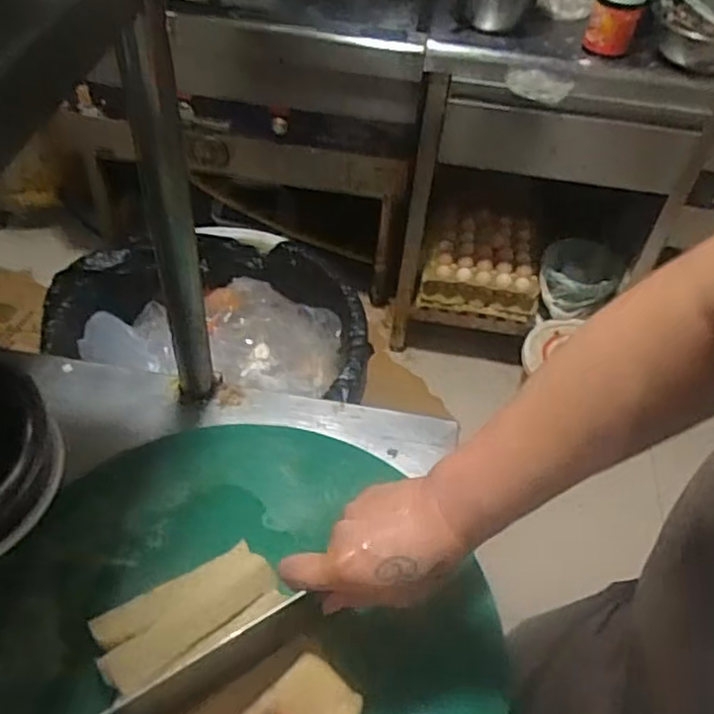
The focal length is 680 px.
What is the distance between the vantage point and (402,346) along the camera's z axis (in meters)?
2.023

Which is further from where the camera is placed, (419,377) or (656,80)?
(419,377)

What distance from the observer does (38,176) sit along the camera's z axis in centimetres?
220.9

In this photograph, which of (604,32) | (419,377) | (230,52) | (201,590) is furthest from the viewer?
(419,377)

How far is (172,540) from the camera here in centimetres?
56.9

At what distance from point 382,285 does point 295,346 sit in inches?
41.66

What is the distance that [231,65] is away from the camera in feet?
5.454

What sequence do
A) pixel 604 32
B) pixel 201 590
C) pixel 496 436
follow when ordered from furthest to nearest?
pixel 604 32 > pixel 201 590 > pixel 496 436

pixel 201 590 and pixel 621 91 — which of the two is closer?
pixel 201 590

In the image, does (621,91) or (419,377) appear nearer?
(621,91)

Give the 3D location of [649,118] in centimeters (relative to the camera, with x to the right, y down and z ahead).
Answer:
(59.1, -48.2, 139.1)

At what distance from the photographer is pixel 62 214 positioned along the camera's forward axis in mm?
2345

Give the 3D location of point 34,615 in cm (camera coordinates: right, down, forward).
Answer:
(-24.9, 20.0, 51.3)

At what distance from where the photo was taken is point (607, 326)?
14.61 inches

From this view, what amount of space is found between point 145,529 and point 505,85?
3.848 ft

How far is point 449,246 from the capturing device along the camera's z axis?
183.6 centimetres

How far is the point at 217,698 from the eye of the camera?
1.464 feet

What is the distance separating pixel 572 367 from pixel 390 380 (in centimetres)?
148.8

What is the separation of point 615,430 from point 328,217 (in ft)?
5.722

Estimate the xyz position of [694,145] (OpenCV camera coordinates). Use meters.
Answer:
(0.707, -0.441, 1.436)

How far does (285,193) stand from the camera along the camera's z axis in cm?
195.6

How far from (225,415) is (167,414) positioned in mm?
62

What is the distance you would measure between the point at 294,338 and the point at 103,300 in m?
0.336
